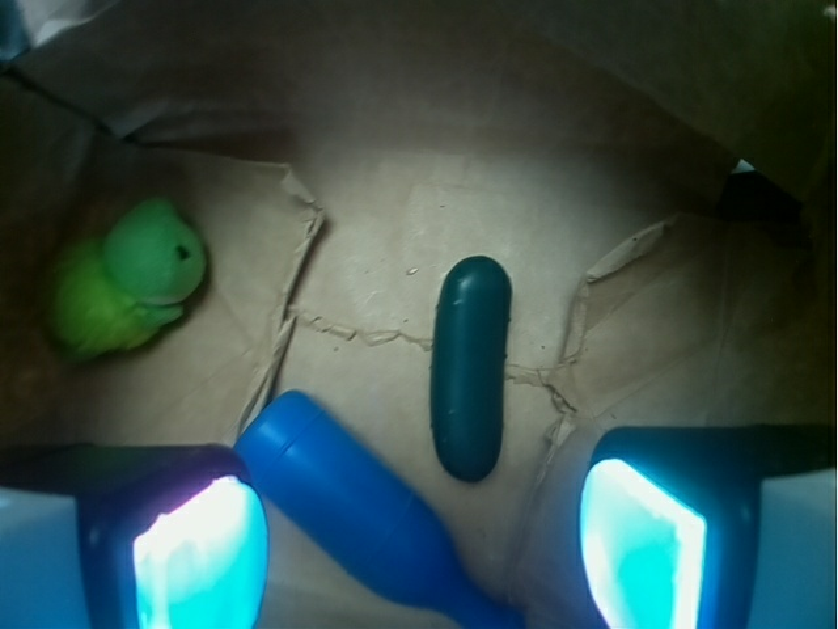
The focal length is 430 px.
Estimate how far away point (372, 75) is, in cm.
14.5
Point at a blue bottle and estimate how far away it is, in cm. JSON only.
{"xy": [352, 523], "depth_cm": 13.0}
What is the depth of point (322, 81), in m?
0.150
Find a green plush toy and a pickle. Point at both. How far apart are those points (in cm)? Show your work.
Green plush toy: at (123, 283), depth ≈ 14.3 cm
Pickle: at (470, 367), depth ≈ 13.7 cm
Difference across the image ≈ 12.0 cm
Depth difference = 14.3 − 13.7 = 0.6 cm
Total distance = √(difference across the image² + depth difference²) = √(12.0² + 0.6²) = 12.0 cm
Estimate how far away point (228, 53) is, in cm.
13.7
